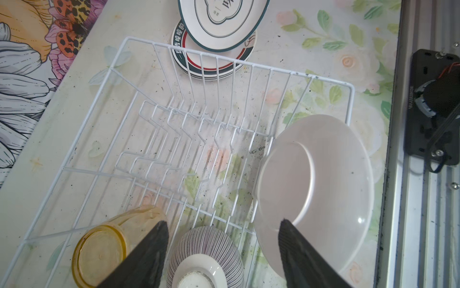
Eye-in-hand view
Is there more horizontal room between the amber tumbler near <104, 246> and the left edge of the photo than between it and the right edge?
Answer: No.
Which way should the white plate near <319, 189> slide to reach the nearer side edge of the photo, right or left?
Answer: Right.
If a wipe transition reveals the image starting from the right edge, is the gripper revealed before or after the amber tumbler near <104, 246>?
Answer: Before.
To get the white plate near <319, 189> centred in the shot as soon as possible, should the camera turn right or left?
Answer: Right.
